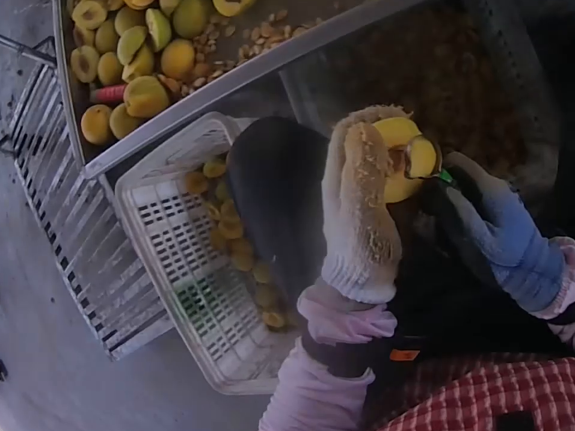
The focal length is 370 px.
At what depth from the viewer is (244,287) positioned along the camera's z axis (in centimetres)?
99.9

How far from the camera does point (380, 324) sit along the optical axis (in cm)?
29.3

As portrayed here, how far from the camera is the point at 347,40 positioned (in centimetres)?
74.0

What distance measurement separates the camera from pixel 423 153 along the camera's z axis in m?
0.248

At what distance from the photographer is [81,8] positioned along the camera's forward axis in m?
0.449

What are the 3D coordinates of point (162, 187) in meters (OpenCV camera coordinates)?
(-0.298, -0.062, 0.851)

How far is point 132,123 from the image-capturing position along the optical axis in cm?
46.3

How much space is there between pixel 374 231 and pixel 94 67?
1.659 feet

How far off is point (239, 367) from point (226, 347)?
0.190ft

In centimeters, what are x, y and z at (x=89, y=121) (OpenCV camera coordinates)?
(-30.0, -13.0, 48.7)

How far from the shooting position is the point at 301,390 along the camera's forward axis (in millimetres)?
300

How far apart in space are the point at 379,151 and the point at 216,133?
1.694ft

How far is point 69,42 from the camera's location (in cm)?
49.4

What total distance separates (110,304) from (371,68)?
995mm

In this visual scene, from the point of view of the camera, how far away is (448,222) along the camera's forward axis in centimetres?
24.6

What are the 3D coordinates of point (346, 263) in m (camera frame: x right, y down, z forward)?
(0.042, 0.035, 0.264)

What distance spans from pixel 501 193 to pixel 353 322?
0.489ft
